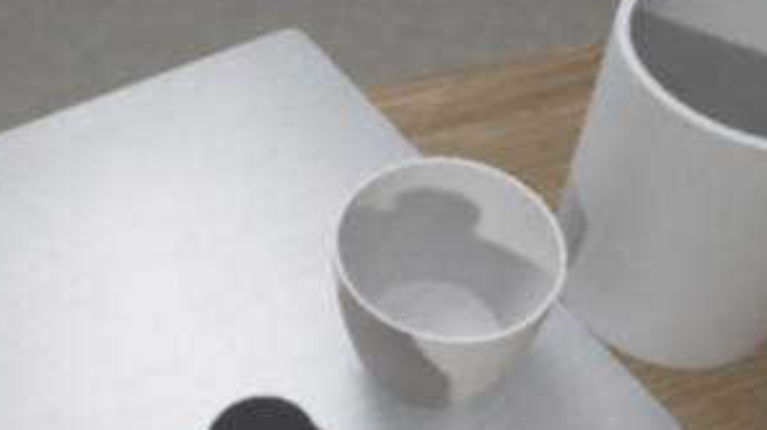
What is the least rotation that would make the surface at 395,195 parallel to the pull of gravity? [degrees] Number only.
5
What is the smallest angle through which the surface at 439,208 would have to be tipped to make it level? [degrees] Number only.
82
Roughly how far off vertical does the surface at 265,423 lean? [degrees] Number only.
90
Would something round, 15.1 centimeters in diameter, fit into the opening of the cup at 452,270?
nope
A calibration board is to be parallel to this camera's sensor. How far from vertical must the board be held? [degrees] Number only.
49
